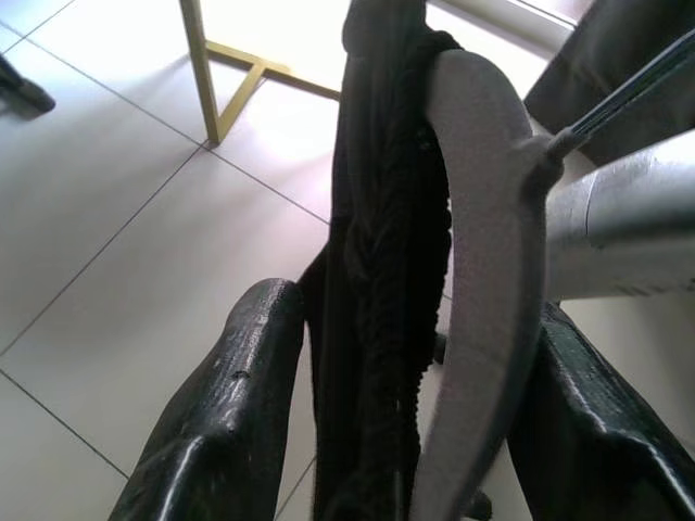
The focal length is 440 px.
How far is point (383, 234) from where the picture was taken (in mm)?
89

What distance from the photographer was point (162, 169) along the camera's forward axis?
36.02 inches

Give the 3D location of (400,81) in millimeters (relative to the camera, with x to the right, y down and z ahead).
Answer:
(11, -40, 92)

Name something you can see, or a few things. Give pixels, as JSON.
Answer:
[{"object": "grey hanger", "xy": [489, 282]}]

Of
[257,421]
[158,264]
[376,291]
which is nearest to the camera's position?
[257,421]

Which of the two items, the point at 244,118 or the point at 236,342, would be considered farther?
the point at 244,118

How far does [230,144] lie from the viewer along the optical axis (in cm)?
94.9

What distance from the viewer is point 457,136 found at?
0.074m

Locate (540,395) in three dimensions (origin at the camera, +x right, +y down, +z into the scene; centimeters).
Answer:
(2.9, 2.0, 6.6)

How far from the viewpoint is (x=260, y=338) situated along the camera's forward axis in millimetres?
75

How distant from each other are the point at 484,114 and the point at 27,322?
96.1cm

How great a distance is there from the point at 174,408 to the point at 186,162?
95.3 cm

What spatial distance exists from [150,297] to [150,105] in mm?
452

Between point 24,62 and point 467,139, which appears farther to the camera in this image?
point 24,62

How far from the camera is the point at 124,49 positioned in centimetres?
102.4

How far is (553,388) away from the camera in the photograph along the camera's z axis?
64 millimetres

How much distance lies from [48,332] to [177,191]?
1.160 feet

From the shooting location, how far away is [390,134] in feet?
0.307
